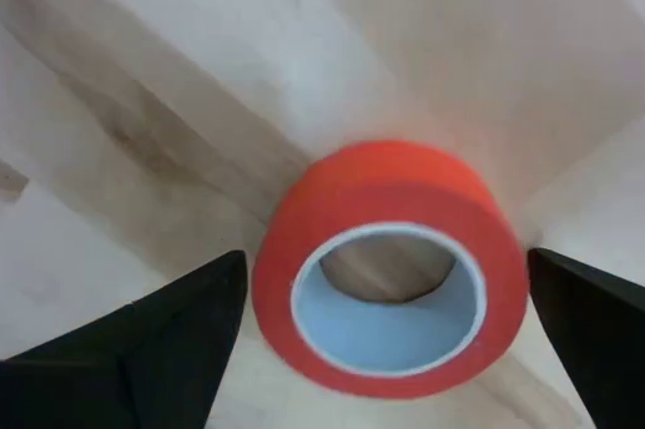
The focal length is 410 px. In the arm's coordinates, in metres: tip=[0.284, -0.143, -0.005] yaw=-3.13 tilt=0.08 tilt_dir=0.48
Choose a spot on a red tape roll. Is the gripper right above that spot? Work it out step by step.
Red tape roll: pixel (386, 269)
Where the gripper would land: (399, 257)
Offset right in the image ≈ -0.004 m
Offset up in the image ≈ -0.005 m
Image right, in the arm's axes = (cos(yaw), sin(yaw)) = (cos(-3.13), sin(-3.13)) = (-1.000, -0.012)
Image up, in the arm's axes = (-sin(yaw), cos(yaw)) = (0.012, -1.000)
Move = offset right × image right + offset up × image up = -0.004 × (-1.000, -0.012) + (-0.005) × (0.012, -1.000) = (0.004, 0.005) m
Goal = tip + move = (0.284, -0.143) + (0.004, 0.005) = (0.288, -0.138) m
Distance to move = √(0.004² + 0.005²) = 0.006 m
Lined up (within 0.02 m)? 0.006 < 0.02, so yes
